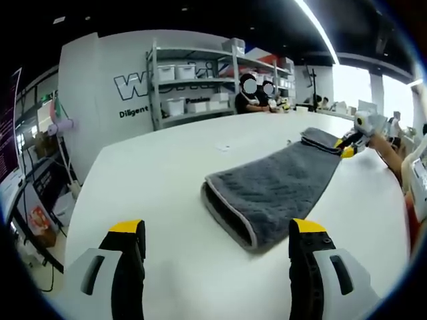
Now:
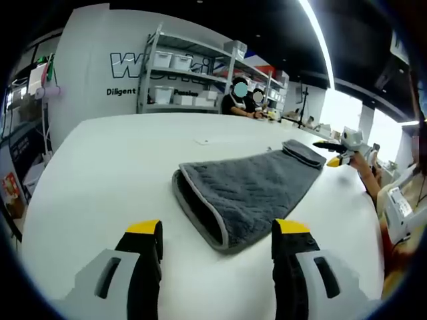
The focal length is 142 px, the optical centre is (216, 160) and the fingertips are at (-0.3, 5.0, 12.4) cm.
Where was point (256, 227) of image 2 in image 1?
[282, 226]
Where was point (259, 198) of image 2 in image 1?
[284, 196]
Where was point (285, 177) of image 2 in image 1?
[307, 170]
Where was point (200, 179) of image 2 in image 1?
[226, 187]
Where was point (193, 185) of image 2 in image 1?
[220, 195]
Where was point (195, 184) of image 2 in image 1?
[222, 193]
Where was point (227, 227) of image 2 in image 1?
[254, 230]
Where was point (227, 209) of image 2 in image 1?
[253, 213]
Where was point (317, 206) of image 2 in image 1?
[342, 193]
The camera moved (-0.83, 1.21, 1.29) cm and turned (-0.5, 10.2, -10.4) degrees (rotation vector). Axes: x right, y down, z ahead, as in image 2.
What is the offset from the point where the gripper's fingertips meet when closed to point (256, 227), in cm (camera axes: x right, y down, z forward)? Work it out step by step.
Same point in image 1: (282, 226)
Lens distortion: too large to triangulate
Estimated depth ~ 14.6 cm
Right of the camera ~ 4.7 cm
Down from the camera ~ 7.8 cm
Offset = (right, down, depth) - fingertips = (4.7, 7.8, 14.6) - (-0.3, 5.0, 12.4) = (5.0, 2.8, 2.2) cm
Would closing now pinch that exact spot? no
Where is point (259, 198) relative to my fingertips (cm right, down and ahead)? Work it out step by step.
Same point in image 1: (284, 196)
Lens distortion: too large to triangulate
Estimated depth ~ 20.2 cm
Right of the camera ~ 6.6 cm
Down from the camera ~ 5.8 cm
Offset = (right, down, depth) - fingertips = (6.6, 5.8, 20.2) - (-0.3, 5.0, 12.4) = (6.9, 0.8, 7.8) cm
Would closing now pinch that exact spot? no
